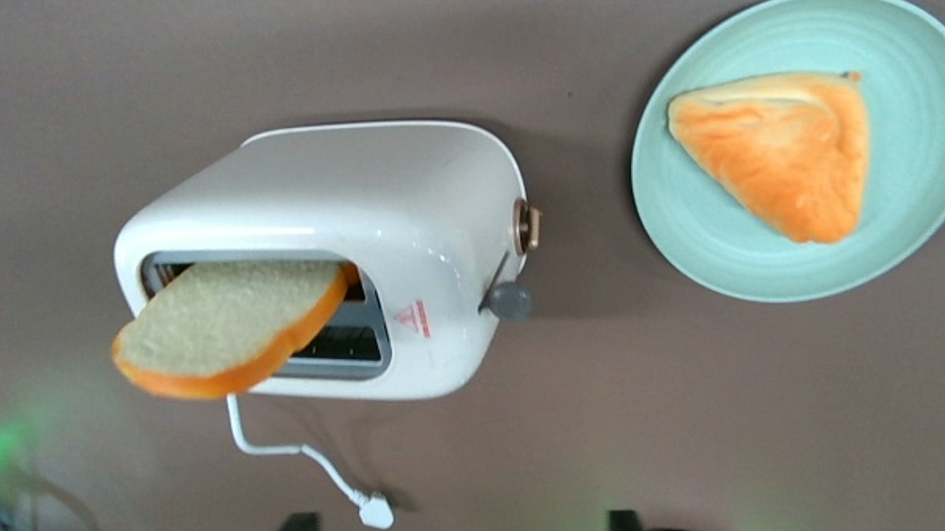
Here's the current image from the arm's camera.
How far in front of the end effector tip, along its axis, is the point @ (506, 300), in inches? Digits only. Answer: 7.0
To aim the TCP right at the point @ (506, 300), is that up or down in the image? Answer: up
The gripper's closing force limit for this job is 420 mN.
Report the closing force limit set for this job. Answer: 420 mN
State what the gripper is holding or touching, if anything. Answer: The gripper doesn't appear to be holding or touching anything.
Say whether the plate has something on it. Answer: Yes, there is a piece of bread or pastry on the plate.
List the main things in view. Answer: Toaster, bread slice, power cord with plug, plate, triangular pastry
